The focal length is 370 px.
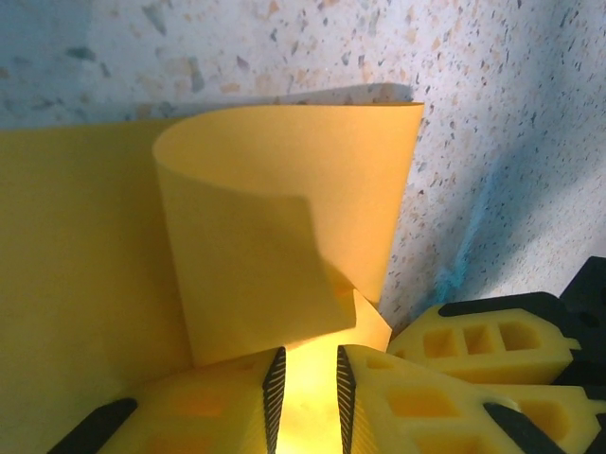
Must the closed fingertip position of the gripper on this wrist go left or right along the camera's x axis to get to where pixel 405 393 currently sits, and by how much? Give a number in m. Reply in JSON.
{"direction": "right", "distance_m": 0.018}

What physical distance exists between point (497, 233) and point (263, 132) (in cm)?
13.5

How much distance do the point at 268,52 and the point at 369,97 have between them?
0.089 feet

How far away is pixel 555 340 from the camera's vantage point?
10.8 centimetres

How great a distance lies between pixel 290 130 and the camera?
0.215 feet

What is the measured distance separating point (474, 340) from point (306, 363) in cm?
6.3

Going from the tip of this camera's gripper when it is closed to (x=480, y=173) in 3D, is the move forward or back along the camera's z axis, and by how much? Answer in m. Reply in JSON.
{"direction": "forward", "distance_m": 0.033}

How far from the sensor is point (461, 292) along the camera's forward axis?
0.159m

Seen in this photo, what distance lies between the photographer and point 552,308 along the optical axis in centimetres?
11.7

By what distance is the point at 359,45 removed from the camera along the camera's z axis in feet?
0.232

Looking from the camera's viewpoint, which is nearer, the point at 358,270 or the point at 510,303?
the point at 358,270

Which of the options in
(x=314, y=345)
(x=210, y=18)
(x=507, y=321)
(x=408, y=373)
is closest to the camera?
(x=210, y=18)

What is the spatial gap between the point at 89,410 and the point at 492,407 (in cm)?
6.7

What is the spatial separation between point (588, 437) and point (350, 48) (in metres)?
0.105

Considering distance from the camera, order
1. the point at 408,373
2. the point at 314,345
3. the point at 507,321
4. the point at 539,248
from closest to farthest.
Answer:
the point at 408,373
the point at 314,345
the point at 507,321
the point at 539,248

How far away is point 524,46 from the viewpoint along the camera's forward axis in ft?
0.365

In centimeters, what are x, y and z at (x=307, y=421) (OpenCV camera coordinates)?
(0.1, 5.7, 10.7)

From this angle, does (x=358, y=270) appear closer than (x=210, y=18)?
No

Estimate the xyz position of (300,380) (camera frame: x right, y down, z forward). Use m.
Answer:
(-0.001, 0.041, 0.098)

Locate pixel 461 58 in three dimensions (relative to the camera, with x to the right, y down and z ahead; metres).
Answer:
(0.041, -0.043, 0.093)

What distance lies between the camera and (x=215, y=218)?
0.062 metres

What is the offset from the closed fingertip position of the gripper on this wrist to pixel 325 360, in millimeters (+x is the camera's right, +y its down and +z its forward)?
(5, 3, 8)

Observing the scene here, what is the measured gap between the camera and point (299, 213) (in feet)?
0.241

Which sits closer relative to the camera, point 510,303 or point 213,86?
point 213,86

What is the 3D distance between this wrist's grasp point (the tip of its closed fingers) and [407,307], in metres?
0.052

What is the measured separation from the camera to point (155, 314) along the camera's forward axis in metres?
0.062

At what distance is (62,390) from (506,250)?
0.593ft
